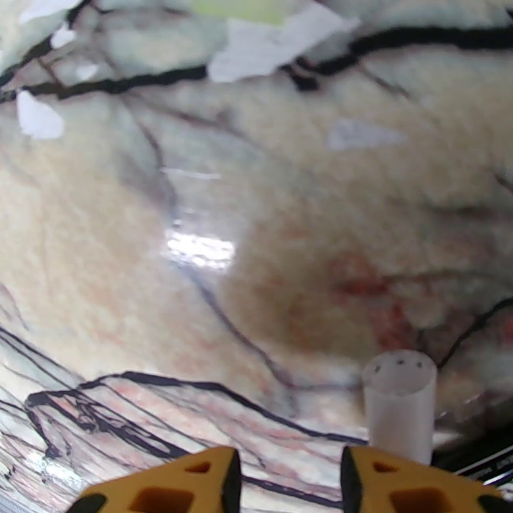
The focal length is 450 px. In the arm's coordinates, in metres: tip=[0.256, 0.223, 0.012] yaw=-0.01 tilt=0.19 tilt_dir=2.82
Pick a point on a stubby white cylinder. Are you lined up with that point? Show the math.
Stubby white cylinder: pixel (399, 382)
Spot straight below the gripper: (312, 398)
Offset right in the picture ≈ 0.019 m
Offset up in the picture ≈ 0.014 m
Picture right, in the arm's axes = (cos(yaw), sin(yaw)) = (cos(-0.01), sin(-0.01)) = (1.000, -0.010)
Picture up, in the arm's axes = (-sin(yaw), cos(yaw)) = (0.010, 1.000)
Move = offset right · picture right + offset up · picture up = 0.019 · (1.000, -0.010) + 0.014 · (0.010, 1.000) = (0.019, 0.014) m
Target = tip + move = (0.256, 0.223) + (0.019, 0.014) = (0.275, 0.237) m
Length of the move = √(0.019² + 0.014²) = 0.024 m
Lined up (within 0.02 m)? 0.024 ≥ 0.02, so no
